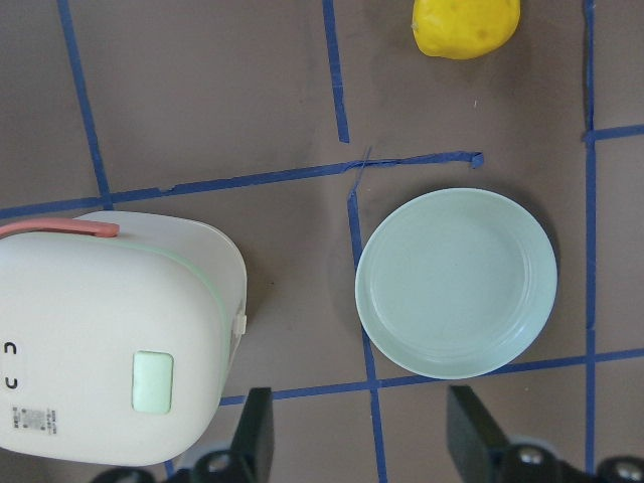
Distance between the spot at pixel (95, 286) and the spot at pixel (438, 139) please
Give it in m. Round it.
About 0.32 m.
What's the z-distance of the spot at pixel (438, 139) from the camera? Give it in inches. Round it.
About 18 in.
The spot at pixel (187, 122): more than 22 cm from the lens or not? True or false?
True.
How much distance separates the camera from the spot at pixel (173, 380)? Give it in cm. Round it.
About 31 cm.
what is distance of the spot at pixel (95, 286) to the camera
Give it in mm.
About 296 mm.
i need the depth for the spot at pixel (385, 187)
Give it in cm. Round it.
About 46 cm.
